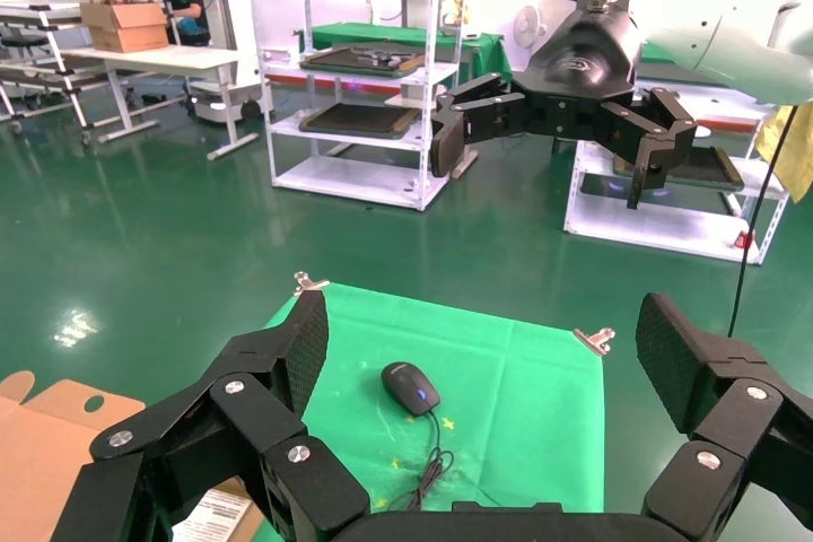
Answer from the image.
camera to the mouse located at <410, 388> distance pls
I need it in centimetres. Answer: 74.8cm
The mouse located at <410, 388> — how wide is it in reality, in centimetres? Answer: 5.8cm
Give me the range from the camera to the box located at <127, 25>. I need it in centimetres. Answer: 282.1cm
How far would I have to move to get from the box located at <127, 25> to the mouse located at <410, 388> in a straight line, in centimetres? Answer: 321.5cm
